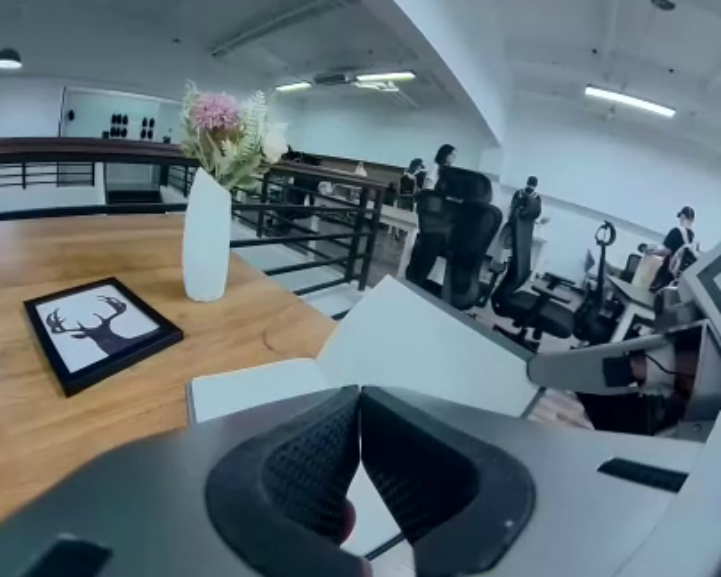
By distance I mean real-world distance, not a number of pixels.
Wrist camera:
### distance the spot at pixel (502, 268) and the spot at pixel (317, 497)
1.91 m.

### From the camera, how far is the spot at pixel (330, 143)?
5.75 m.

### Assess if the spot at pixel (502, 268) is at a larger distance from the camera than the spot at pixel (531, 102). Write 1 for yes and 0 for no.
0

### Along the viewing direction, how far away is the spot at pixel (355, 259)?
2.21 m.

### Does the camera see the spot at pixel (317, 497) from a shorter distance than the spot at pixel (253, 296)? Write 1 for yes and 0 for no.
1

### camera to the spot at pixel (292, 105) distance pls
5.70 m.

